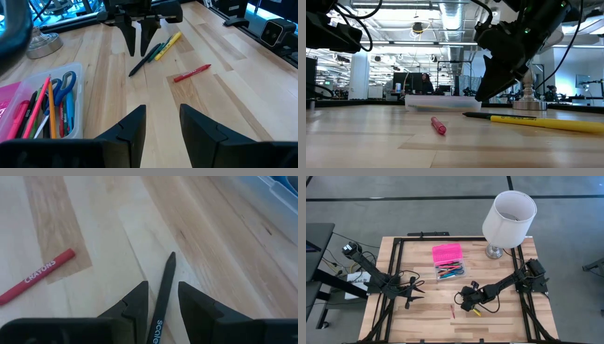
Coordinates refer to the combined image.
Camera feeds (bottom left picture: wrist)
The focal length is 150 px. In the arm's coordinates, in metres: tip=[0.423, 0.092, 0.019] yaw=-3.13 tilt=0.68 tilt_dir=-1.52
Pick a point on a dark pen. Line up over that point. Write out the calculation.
Dark pen: pixel (162, 298)
Where the gripper would land: (162, 291)
Offset right in the picture ≈ 0.001 m
Offset up in the picture ≈ -0.006 m
Picture right, in the arm's axes = (cos(yaw), sin(yaw)) = (cos(-3.13), sin(-3.13)) = (-1.000, -0.012)
Picture up, in the arm's axes = (-sin(yaw), cos(yaw)) = (0.012, -1.000)
Move = offset right × picture right + offset up × picture up = 0.001 × (-1.000, -0.012) + (-0.006) × (0.012, -1.000) = (-0.001, 0.006) m
Goal = tip + move = (0.423, 0.092) + (-0.001, 0.006) = (0.422, 0.098) m
Length of the move = √((-0.001)² + 0.006²) = 0.006 m
Lined up before the move (within 0.02 m)? 0.006 < 0.02, so yes
